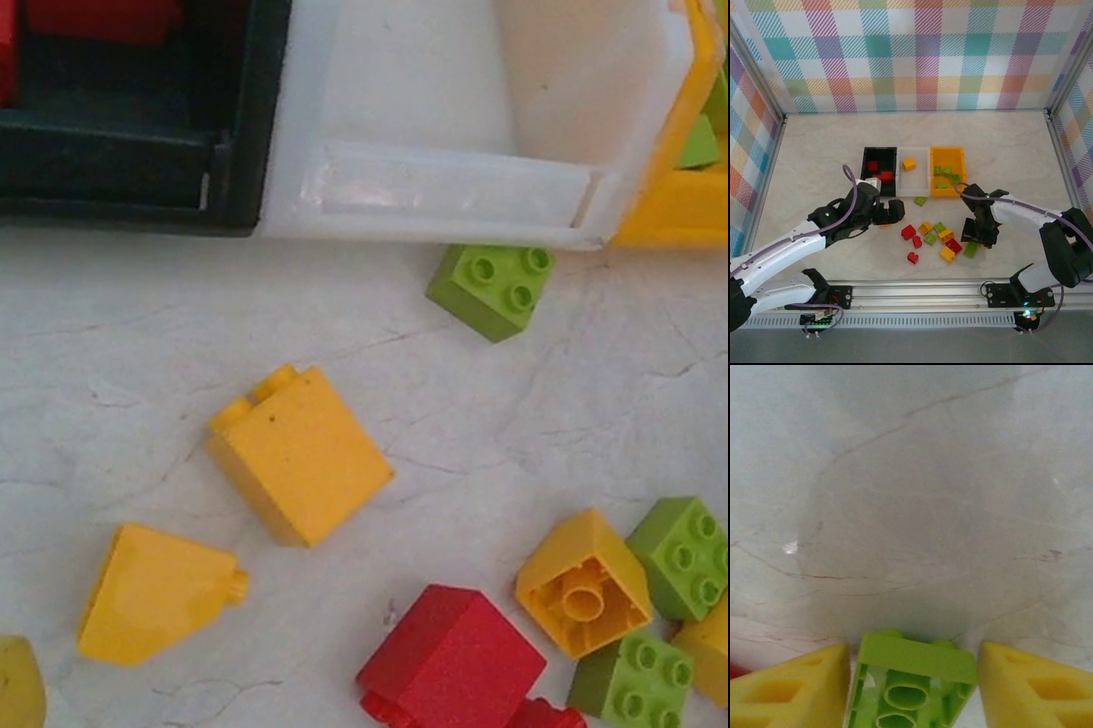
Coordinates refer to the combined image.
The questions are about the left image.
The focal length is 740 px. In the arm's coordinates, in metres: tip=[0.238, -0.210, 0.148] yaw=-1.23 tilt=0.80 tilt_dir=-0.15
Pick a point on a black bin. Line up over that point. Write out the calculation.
Black bin: pixel (39, 178)
Spot straight below the gripper: (228, 623)
Offset right in the picture: about -0.051 m
Offset up in the picture: about 0.103 m
Picture right, in the arm's axes = (cos(yaw), sin(yaw)) = (cos(-1.23), sin(-1.23)) = (0.334, -0.942)
Picture up, in the arm's axes = (-sin(yaw), cos(yaw)) = (0.942, 0.334)
Move = offset right * picture right + offset up * picture up = -0.051 * (0.334, -0.942) + 0.103 * (0.942, 0.334) = (0.080, 0.082) m
Target = tip + move = (0.238, -0.210) + (0.080, 0.082) = (0.318, -0.128) m
Distance to move = sqrt(0.080^2 + 0.082^2) = 0.115 m
Already lined up (within 0.02 m)? 0.115 >= 0.02, so no
